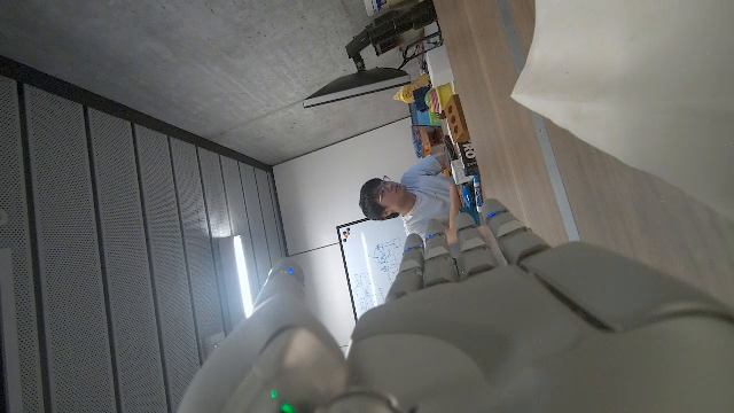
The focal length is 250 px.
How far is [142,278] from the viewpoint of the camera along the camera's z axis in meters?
1.26

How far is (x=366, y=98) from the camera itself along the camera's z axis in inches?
73.79

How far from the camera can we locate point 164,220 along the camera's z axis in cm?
142.7

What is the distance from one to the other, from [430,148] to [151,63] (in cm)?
164.7

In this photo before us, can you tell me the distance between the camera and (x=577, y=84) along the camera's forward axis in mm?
153

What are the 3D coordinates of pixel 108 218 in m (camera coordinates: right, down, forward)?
(-1.205, -0.003, 1.179)

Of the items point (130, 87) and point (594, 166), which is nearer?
point (594, 166)

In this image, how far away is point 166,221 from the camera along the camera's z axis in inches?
56.58

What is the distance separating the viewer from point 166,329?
1304 mm

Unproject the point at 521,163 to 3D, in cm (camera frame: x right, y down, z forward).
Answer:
(17.9, -6.0, 29.7)

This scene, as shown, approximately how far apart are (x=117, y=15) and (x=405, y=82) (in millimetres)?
1097

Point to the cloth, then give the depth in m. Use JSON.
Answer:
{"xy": [642, 69], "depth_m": 0.116}

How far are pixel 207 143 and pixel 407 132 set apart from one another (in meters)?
1.61

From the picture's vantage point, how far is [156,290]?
4.281 ft

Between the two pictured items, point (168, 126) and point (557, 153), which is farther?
point (168, 126)

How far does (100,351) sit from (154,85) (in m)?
1.15

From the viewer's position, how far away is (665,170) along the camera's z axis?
0.11 meters

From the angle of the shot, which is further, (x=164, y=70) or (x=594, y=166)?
(x=164, y=70)
